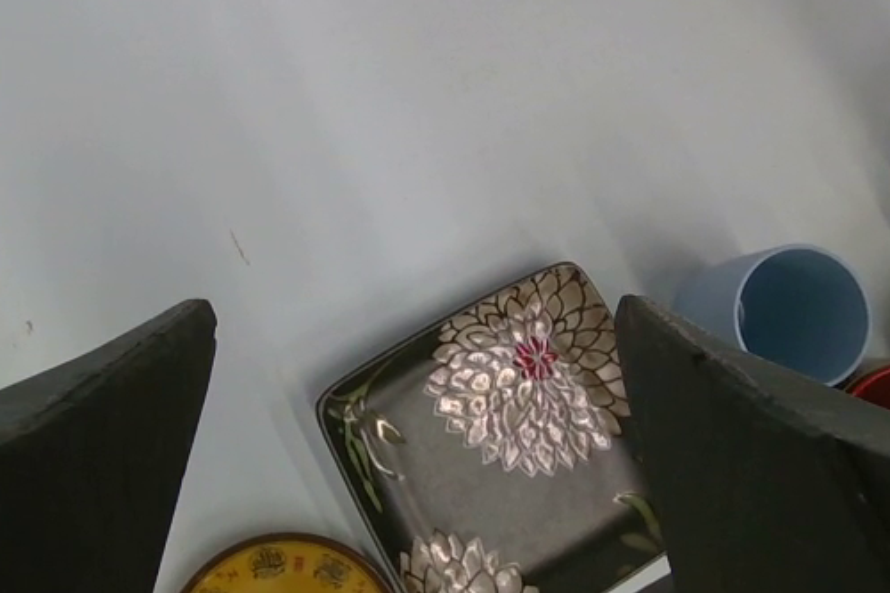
Q1. Which side should the black square floral plate at (483, 444) be moved toward, right or left in this photo, to come in line with the gripper? Answer in JSON.
A1. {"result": "left"}

Q2. how far and which way, in camera directions (left/right, up/down, forward/back), is the light-blue cup at (792, 305) from the black square floral plate at (483, 444)? (in centimetres) Positive means right and down and forward. Answer in JSON.
A2. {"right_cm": 18.1, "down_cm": -9.1, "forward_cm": -3.1}

